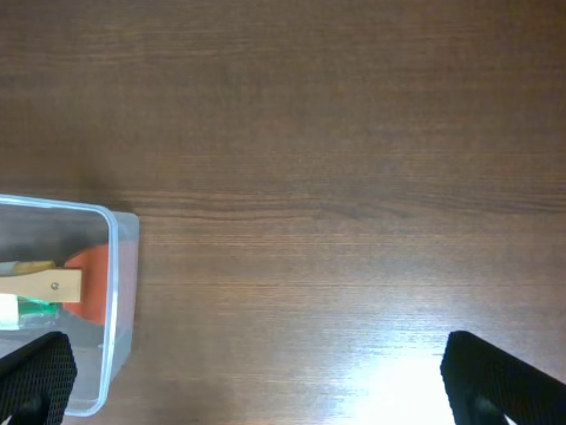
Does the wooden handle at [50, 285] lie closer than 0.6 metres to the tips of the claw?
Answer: Yes.
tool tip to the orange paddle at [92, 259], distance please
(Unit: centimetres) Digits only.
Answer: 35
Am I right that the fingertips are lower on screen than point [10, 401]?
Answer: No.
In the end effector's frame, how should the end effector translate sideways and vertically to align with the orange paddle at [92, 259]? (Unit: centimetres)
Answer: 17 to the left and 14 down
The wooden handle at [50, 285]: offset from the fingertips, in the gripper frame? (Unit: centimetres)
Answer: 21 to the left, 16 down and 25 forward
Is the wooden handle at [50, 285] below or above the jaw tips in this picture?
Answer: Above.
